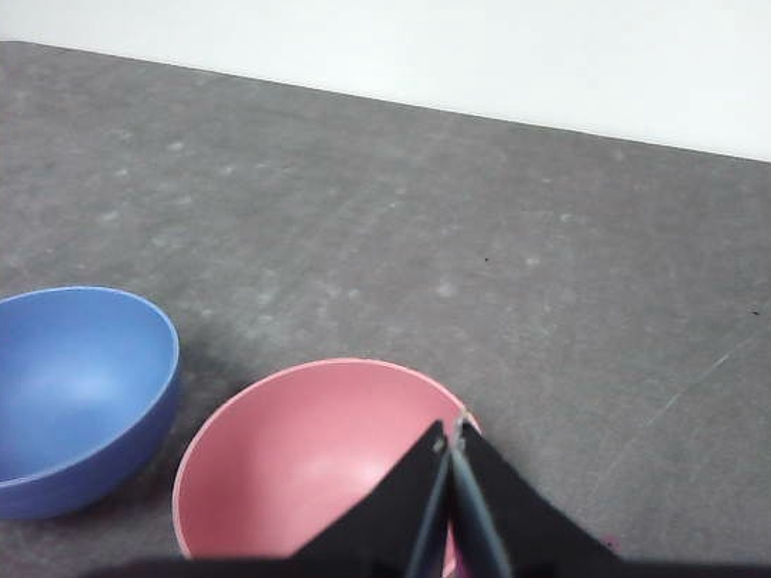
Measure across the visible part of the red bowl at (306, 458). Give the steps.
Physical size ≈ 14.2 cm
Edges: (176, 531), (419, 373)
Apparent size = sqrt((419 - 176)^2 + (531 - 373)^2) = 290 px
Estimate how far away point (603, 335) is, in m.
0.497
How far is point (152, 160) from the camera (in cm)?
66.3
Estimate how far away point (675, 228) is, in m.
0.618
